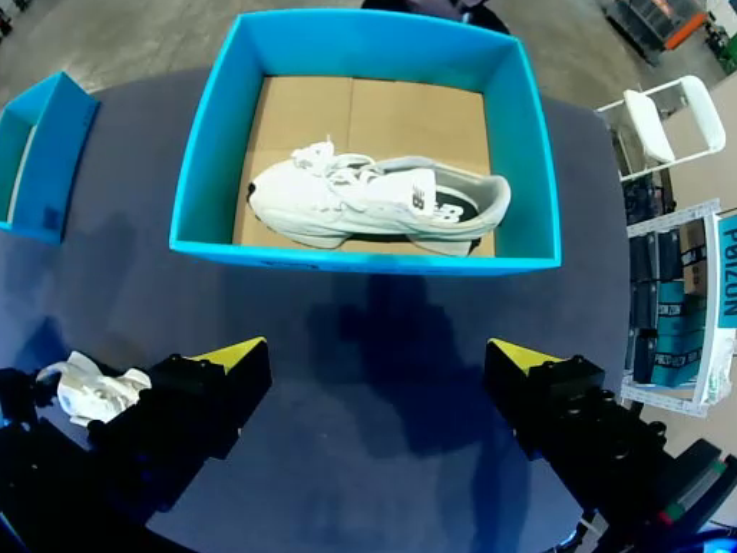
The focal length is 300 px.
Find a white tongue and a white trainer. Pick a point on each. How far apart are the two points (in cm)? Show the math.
White tongue: at (410, 186), depth ≈ 29.2 cm
White trainer: at (321, 198), depth ≈ 29.9 cm
Difference across the image ≈ 8.9 cm
Depth difference = 29.9 - 29.2 = 0.7 cm
Total distance = √(difference across the image² + depth difference²) = √(8.9² + 0.7²) = 8.9 cm
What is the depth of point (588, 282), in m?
0.408
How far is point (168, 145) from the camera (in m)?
0.383
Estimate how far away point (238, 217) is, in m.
0.370
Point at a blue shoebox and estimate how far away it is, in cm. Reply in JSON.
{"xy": [356, 43], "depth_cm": 34.7}
